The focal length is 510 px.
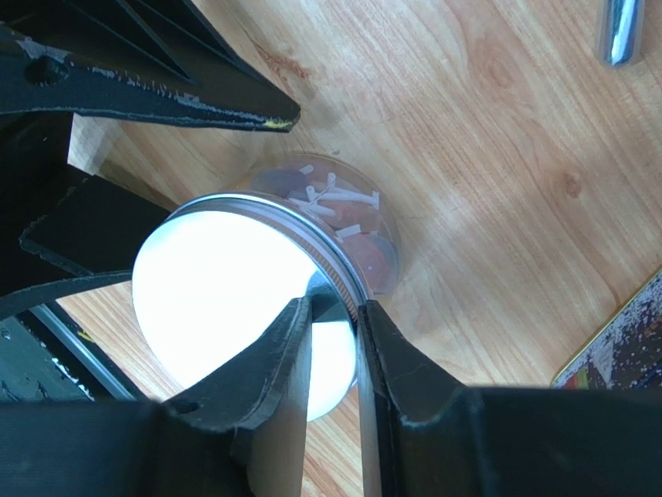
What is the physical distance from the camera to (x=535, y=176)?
0.583 feet

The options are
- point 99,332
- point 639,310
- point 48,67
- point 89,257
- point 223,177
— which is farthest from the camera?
point 99,332

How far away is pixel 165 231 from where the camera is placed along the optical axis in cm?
15.7

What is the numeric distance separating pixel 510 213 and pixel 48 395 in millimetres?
316

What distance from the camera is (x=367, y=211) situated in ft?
0.62

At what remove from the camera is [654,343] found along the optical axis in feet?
0.51

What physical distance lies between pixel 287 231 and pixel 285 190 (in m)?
0.04

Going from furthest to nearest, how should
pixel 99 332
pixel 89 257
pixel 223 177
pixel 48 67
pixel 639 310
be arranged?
1. pixel 99 332
2. pixel 223 177
3. pixel 89 257
4. pixel 639 310
5. pixel 48 67

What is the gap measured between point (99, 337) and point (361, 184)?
194 mm

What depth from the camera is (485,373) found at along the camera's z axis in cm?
22.1

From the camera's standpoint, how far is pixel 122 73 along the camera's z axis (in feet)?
0.43

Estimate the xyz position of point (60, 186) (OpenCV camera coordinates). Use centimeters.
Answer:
(-11.5, -2.6, 21.5)

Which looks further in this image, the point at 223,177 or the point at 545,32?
the point at 223,177

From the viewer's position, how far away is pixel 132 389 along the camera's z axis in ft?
1.04

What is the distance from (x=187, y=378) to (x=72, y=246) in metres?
0.07

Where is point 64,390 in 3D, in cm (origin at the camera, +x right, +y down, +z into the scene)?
(-17.4, 9.3, 32.8)

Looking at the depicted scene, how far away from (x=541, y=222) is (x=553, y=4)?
0.238 feet

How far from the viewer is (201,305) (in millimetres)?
164

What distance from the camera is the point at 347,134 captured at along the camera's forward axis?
19.3 centimetres

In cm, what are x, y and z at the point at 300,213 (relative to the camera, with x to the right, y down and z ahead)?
(-0.9, -1.0, 15.2)

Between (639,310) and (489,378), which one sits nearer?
(639,310)

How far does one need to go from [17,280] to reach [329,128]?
0.421ft

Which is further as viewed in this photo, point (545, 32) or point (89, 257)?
point (89, 257)
